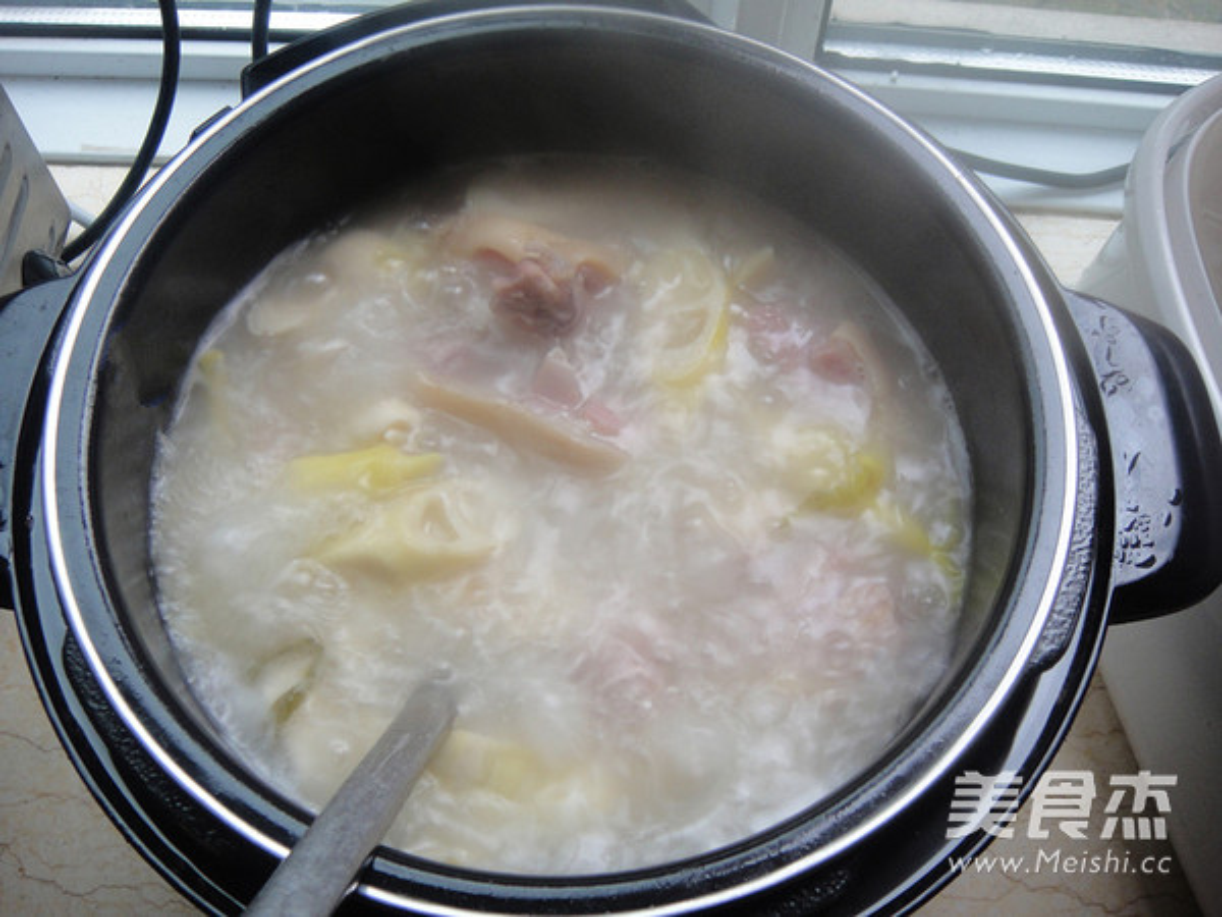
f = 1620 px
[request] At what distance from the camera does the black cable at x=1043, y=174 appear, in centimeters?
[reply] About 58.4 cm.
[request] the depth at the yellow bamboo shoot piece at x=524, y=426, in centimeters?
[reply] About 43.9 cm.
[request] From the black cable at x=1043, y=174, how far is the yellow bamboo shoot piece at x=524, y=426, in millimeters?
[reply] About 249 mm.
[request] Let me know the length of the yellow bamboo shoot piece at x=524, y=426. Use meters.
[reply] About 0.059 m.
